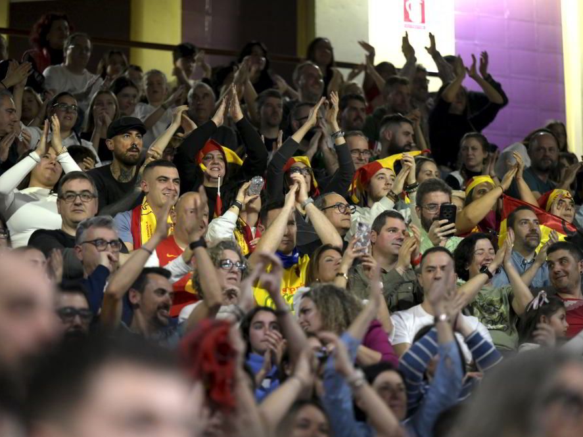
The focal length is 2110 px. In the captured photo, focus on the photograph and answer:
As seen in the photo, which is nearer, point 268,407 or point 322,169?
point 268,407

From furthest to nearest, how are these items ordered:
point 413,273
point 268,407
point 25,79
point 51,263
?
1. point 25,79
2. point 413,273
3. point 51,263
4. point 268,407

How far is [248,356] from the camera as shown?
310 inches

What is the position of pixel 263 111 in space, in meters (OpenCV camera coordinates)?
(-0.19, -0.74, 14.59)

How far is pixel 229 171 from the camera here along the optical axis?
12374 mm

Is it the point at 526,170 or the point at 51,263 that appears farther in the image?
the point at 526,170

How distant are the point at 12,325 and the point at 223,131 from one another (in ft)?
33.6

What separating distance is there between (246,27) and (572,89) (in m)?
3.50

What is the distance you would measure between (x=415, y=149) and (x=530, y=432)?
12364 mm

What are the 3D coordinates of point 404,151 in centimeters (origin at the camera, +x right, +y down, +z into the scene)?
(76, -45, 1426)

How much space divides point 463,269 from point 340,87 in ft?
20.2

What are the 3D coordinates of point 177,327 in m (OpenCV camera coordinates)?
(-0.46, 0.43, 8.41)

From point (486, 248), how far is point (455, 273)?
0.76 feet

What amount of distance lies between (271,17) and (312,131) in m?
6.27

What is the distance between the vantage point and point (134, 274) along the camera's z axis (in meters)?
7.61

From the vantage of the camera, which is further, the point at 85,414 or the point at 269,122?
the point at 269,122

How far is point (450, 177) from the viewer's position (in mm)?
14871

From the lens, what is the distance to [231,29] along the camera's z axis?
20.4 meters

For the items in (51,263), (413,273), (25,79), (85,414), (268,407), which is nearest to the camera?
(85,414)

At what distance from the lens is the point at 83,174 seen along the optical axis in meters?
10.1

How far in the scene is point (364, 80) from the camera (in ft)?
61.0

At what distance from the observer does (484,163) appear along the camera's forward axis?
15.1 m

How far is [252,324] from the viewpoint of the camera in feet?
26.5
